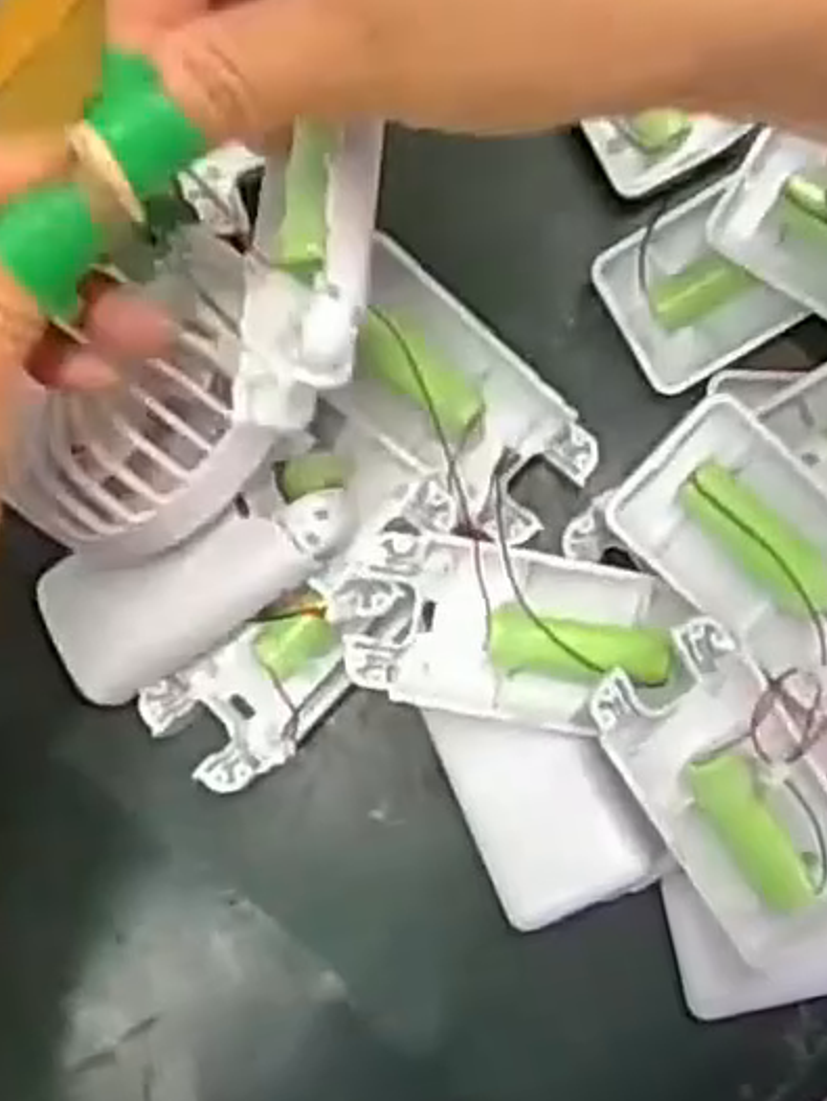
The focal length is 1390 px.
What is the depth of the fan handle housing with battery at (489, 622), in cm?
37.4
